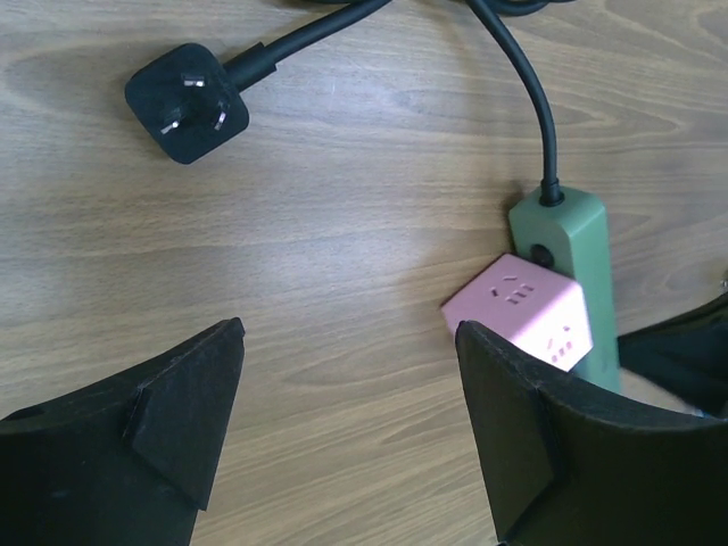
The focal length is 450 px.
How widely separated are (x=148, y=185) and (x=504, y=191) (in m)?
0.20

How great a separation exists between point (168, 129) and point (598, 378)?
298 mm

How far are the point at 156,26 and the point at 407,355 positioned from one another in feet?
0.70

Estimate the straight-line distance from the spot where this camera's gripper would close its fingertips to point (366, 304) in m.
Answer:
0.10

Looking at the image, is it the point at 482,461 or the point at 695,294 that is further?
the point at 695,294

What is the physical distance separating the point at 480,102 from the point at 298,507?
0.878ft

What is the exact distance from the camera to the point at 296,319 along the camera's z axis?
234mm

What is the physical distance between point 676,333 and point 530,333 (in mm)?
119

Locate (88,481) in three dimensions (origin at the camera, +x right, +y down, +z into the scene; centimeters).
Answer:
(-4.3, 3.1, 6.7)

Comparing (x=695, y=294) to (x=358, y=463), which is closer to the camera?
(x=358, y=463)

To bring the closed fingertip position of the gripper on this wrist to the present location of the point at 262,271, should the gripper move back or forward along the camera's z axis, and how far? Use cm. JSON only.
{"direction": "forward", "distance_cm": 6.6}

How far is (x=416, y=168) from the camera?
239 mm

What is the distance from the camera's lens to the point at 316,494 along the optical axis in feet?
0.94

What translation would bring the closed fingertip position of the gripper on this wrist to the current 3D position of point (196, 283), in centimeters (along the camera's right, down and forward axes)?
(-7.2, -1.4, 5.2)

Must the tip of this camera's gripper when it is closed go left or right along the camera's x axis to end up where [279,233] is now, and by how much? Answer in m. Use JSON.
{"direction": "left", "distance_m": 0.036}

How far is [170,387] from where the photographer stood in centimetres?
9.5

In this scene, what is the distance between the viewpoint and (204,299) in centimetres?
20.6

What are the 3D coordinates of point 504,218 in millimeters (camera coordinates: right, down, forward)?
(88, -39, 284)

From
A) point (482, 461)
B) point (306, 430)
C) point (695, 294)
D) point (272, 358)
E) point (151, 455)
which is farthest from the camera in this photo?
point (695, 294)

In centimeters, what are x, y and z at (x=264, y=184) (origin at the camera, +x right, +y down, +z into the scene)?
(-4.7, -4.3, 20.2)

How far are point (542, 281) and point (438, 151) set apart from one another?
9.6 centimetres

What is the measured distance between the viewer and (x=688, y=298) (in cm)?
45.5

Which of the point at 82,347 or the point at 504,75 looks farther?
the point at 504,75

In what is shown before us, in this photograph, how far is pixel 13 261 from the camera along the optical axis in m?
0.17

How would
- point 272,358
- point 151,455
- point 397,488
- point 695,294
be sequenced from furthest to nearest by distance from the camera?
point 695,294 > point 397,488 > point 272,358 > point 151,455

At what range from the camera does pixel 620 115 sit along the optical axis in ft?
1.00

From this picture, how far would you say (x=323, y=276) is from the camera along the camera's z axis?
23.4cm
